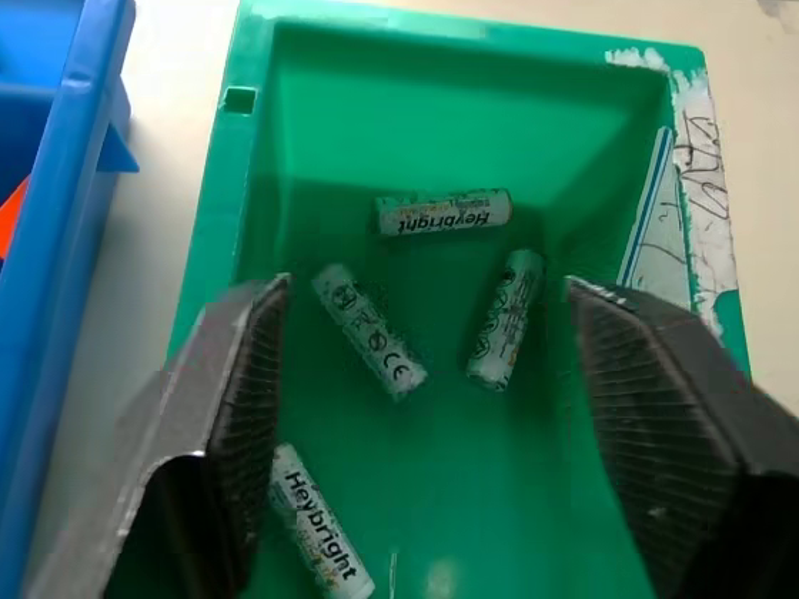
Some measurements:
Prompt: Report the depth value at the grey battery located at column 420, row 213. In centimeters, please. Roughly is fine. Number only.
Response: 21

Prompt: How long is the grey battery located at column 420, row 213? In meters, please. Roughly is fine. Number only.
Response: 0.05

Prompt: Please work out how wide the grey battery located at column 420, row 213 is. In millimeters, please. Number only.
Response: 14

